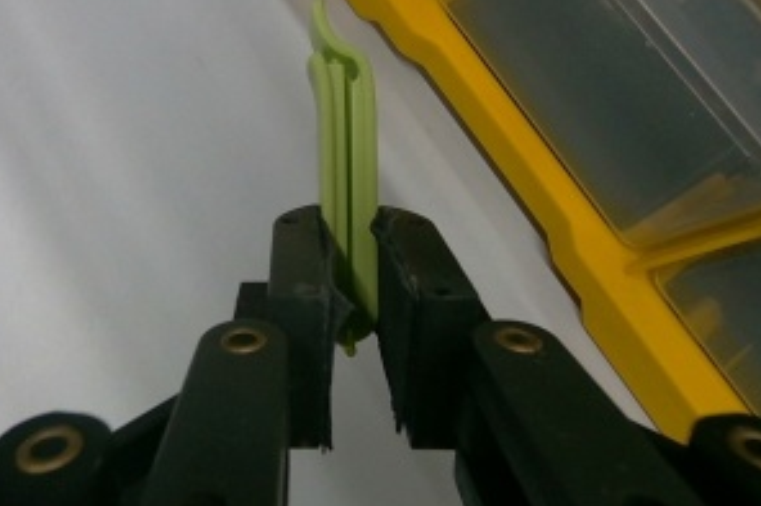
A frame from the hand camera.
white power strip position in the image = not in view
